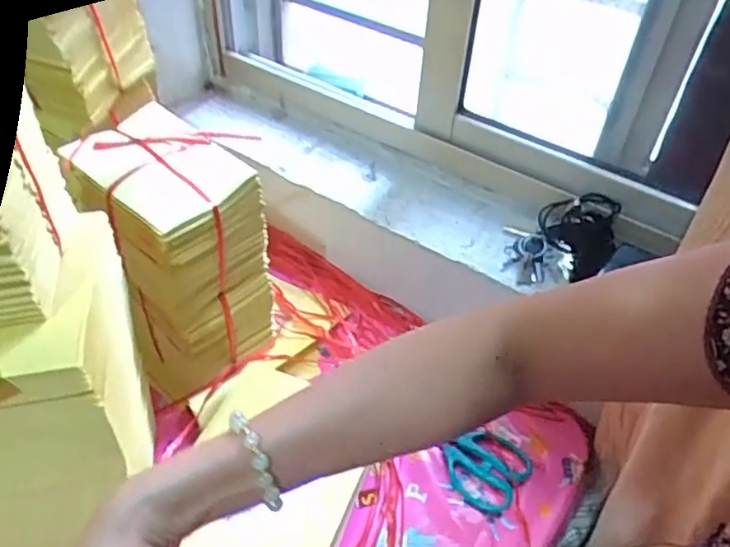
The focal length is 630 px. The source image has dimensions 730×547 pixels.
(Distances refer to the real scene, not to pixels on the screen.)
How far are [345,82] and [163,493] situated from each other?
0.849 metres

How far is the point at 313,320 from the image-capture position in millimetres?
806

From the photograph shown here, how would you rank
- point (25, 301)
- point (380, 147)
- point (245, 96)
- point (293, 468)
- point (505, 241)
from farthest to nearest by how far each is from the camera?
point (245, 96)
point (380, 147)
point (505, 241)
point (25, 301)
point (293, 468)

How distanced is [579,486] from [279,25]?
862mm

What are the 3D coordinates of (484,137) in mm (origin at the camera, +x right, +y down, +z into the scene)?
(145, -166, 764)

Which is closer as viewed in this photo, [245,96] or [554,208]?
[554,208]

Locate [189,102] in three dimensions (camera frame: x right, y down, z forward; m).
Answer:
(-0.276, -0.268, 0.988)

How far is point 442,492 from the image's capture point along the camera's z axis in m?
0.659

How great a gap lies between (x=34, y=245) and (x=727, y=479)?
511 millimetres

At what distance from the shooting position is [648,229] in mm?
660

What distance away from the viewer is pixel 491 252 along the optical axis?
728mm

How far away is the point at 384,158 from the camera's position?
0.853 meters

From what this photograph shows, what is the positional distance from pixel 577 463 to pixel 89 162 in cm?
59.5

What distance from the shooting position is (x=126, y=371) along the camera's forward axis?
56.0cm

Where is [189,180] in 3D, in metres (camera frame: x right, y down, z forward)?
(-0.170, -0.090, 0.610)

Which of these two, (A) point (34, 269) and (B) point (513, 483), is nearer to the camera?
(A) point (34, 269)

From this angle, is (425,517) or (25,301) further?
(425,517)

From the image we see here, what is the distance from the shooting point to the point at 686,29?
0.548 m

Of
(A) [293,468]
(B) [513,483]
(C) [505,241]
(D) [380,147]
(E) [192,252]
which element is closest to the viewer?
(A) [293,468]

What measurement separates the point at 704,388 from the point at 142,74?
2.186 ft

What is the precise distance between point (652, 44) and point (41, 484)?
2.016 ft

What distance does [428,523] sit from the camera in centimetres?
63.8

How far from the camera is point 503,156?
758 millimetres
